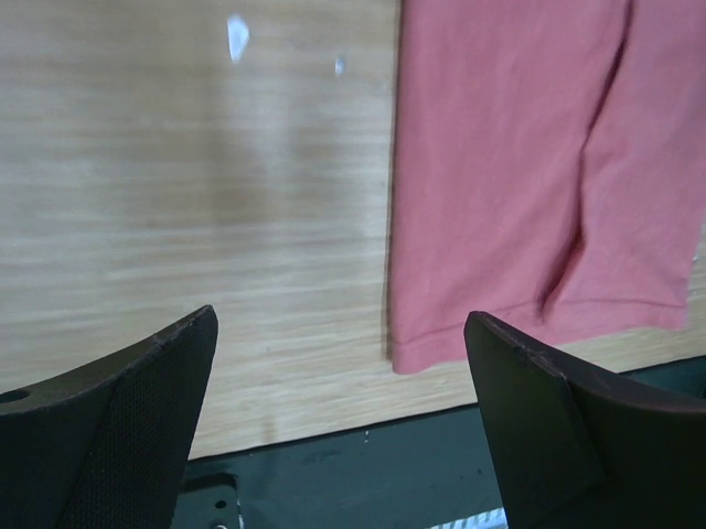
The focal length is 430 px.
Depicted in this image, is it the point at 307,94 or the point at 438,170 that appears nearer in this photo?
the point at 307,94

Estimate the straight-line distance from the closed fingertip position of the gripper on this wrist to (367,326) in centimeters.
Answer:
11.0

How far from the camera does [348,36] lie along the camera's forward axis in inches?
7.88

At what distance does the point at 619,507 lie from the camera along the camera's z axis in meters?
0.070

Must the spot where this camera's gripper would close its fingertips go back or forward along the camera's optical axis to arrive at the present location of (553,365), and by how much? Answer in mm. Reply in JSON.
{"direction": "back", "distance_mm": 54}

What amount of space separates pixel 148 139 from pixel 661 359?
1.337 feet

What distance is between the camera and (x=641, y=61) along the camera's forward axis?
9.95 inches

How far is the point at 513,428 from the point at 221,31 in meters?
0.188

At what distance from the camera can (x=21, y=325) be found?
0.652 ft

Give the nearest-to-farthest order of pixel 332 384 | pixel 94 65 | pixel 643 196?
pixel 94 65 → pixel 332 384 → pixel 643 196

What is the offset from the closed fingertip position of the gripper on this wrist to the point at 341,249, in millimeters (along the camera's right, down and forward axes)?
(-3, -28, 86)

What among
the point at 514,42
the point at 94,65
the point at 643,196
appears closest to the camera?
the point at 94,65

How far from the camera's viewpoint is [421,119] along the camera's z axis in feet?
0.736

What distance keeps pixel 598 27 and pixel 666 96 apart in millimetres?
72

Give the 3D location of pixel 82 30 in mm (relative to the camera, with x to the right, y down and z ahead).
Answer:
(-108, -94, 169)

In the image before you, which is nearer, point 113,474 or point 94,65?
point 113,474

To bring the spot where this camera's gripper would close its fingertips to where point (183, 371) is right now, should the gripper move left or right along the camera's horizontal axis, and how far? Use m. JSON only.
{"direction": "left", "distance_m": 0.043}

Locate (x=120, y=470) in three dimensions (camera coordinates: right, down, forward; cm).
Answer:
(-4.6, 4.0, 8.5)

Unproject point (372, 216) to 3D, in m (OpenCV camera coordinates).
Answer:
(0.010, -0.027, 0.234)

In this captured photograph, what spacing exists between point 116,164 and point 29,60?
0.047m

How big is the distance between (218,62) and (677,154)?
0.293 meters

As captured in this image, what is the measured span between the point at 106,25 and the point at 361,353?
0.665 ft

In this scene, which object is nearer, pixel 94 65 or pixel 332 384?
pixel 94 65

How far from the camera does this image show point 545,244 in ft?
0.910

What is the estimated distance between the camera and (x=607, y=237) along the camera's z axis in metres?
0.292

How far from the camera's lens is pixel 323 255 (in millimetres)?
233

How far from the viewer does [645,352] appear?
34.7cm
